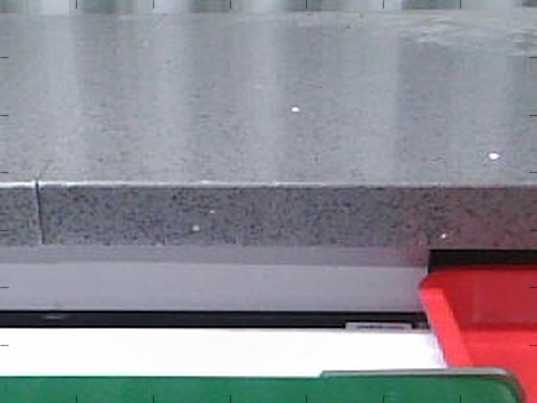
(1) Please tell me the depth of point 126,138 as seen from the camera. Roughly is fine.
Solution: 600 mm.
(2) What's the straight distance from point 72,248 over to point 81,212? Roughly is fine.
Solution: 33 mm.
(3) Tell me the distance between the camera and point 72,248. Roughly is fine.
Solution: 548 mm.
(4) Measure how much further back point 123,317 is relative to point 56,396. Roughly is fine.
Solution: 209 mm.
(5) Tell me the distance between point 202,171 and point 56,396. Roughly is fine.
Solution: 206 mm.
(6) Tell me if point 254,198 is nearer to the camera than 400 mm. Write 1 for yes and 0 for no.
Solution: 0
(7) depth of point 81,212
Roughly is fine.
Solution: 526 mm.
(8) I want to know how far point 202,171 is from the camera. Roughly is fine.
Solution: 540 mm.
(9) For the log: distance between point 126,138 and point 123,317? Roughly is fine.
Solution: 115 mm.
